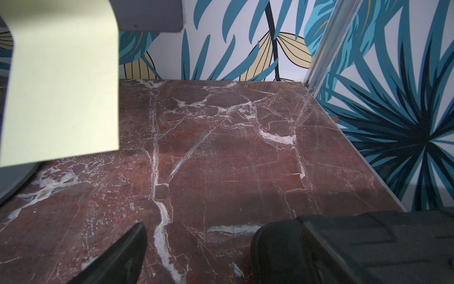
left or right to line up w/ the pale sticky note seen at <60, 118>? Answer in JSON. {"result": "left"}
